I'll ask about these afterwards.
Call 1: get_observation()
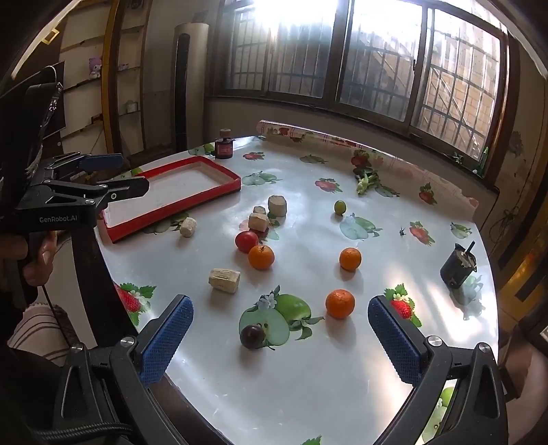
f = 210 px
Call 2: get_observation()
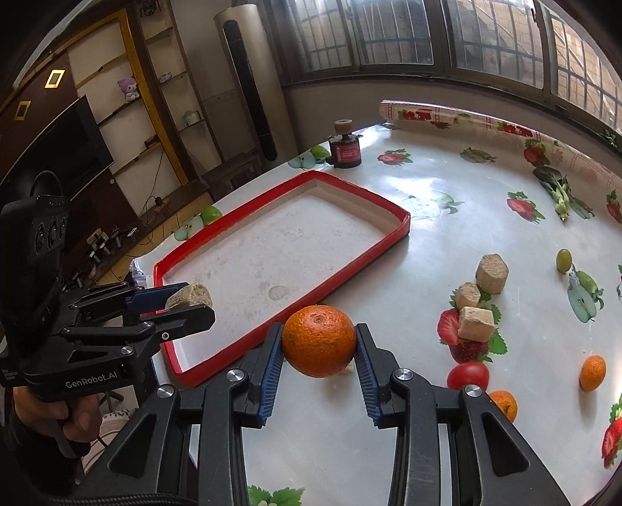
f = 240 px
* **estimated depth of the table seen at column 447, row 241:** 10.1 inches
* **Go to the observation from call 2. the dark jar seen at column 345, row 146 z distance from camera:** 15.6 inches
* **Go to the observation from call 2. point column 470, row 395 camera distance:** 2.4 inches
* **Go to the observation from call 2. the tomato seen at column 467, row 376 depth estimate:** 5.3 inches
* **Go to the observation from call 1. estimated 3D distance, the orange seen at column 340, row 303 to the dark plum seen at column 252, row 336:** 4.2 inches
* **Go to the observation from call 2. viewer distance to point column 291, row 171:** 17.2 inches
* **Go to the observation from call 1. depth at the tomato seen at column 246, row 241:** 12.0 inches
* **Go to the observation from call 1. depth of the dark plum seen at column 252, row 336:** 7.7 inches
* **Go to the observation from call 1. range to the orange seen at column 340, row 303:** 9.1 inches
